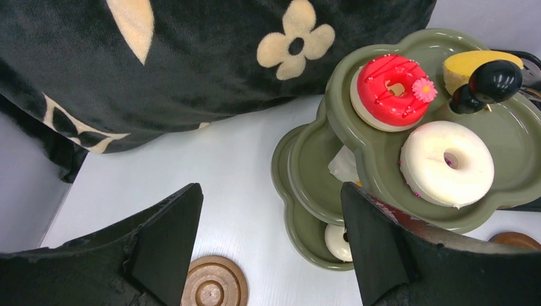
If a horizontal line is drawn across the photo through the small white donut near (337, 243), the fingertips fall above it.
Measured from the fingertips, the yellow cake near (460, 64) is 21.7 cm away.
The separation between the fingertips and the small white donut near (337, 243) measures 29.8 cm.
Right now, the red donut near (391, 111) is 12.8 cm from the gripper tips.
